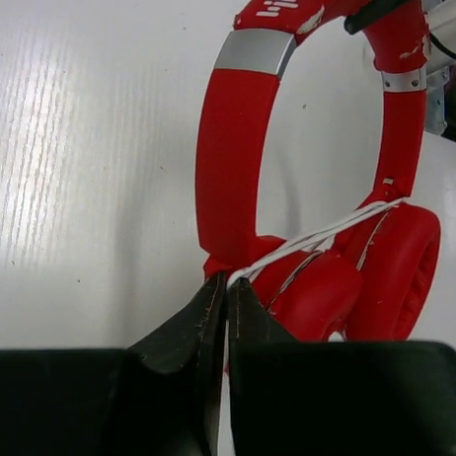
The silver segment at (258,49) sits 11.9 cm from the camera.
The round red earcup at (396,246) sits 9.8 cm from the gripper's fingertips.
The lateral shift required before the jaws line up with the silver segment at (258,49) is 1.1 cm right.
The lateral shift required before the jaws line up with the red headband is 1.5 cm right.
